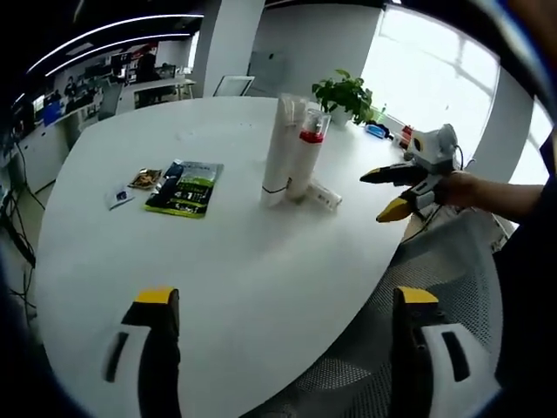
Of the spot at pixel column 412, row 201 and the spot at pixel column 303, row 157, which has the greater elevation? the spot at pixel column 412, row 201
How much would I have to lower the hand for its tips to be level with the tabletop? 9.5 cm
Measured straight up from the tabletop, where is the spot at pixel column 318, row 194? 1.9 cm
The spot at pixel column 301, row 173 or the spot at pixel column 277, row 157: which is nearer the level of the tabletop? the spot at pixel column 301, row 173
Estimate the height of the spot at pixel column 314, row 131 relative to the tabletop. 13.6 cm
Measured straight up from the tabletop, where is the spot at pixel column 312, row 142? 12.0 cm
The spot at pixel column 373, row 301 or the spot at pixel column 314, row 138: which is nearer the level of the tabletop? the spot at pixel column 373, row 301
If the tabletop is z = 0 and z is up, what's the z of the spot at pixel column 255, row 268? 0.0 cm
